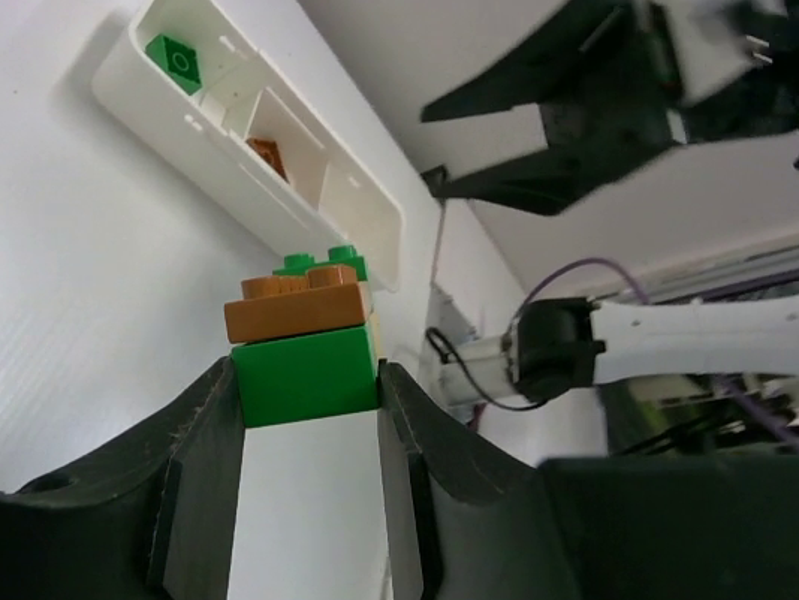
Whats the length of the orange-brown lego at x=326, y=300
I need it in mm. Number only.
33
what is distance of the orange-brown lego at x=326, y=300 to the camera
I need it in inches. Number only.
5.3
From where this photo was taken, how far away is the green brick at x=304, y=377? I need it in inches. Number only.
5.3
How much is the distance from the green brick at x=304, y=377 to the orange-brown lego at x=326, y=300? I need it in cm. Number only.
1.9
